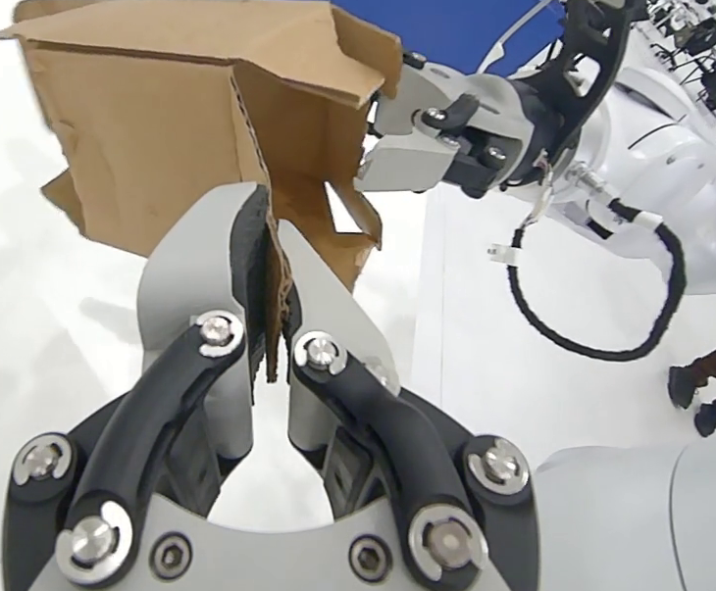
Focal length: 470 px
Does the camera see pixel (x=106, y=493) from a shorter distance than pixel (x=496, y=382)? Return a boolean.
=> true
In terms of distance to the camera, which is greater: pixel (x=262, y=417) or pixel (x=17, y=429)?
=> pixel (x=262, y=417)
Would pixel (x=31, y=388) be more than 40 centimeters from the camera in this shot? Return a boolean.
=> false
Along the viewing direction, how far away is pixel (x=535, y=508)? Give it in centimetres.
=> around 7.7 centimeters
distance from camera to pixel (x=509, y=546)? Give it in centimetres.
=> around 7.2 centimeters
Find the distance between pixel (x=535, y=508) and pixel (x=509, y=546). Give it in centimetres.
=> around 0.8 centimeters
